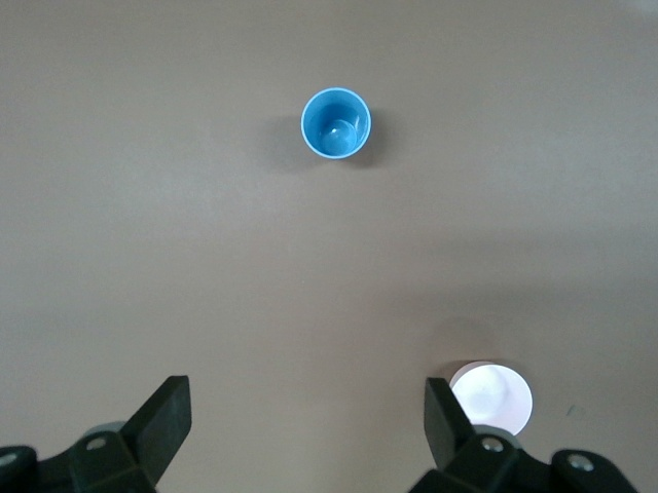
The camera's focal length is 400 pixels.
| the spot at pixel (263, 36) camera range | 56 cm |
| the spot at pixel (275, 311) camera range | 60 cm |
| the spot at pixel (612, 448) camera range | 60 cm |
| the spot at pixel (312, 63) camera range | 56 cm |
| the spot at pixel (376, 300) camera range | 59 cm |
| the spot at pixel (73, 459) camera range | 10 cm |
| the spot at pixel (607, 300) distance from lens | 58 cm |
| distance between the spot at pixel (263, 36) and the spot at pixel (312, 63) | 8 cm |
